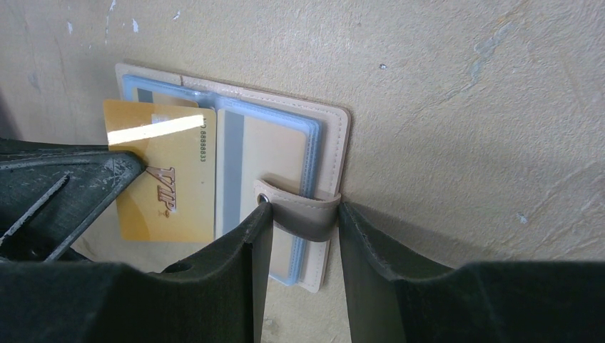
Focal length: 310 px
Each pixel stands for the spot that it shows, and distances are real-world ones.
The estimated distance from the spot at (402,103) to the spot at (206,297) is 4 inches.
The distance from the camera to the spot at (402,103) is 5 inches.
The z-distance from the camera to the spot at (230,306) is 3 inches.
